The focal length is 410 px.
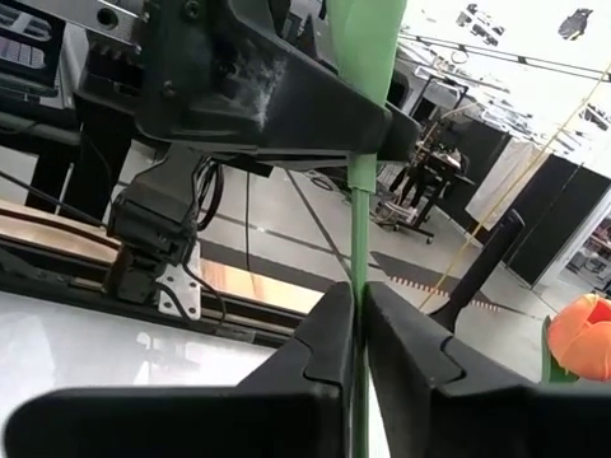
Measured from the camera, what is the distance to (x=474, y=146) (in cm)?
509.8

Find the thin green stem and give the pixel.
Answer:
[358, 286]

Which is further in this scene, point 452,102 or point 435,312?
point 452,102

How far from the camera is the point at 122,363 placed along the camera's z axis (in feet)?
1.41

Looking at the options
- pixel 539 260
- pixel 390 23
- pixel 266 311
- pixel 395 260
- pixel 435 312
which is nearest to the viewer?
pixel 390 23

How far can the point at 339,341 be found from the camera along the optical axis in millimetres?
71

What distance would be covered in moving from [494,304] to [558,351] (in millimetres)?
4530

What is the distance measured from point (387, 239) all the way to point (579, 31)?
3061 mm

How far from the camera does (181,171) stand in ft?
1.49

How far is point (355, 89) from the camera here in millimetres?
121

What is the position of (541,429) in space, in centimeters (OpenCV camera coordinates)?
(2.0, 1.7, 3.4)

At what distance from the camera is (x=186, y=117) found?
139 mm

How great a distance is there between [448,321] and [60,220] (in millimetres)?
2974

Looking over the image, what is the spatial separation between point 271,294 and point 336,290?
0.57 meters

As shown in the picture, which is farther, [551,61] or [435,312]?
[551,61]

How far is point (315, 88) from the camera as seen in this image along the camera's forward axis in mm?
126

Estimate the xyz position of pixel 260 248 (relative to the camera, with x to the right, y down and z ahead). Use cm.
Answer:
(-31.8, 14.1, 295.2)

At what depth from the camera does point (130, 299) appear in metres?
0.48
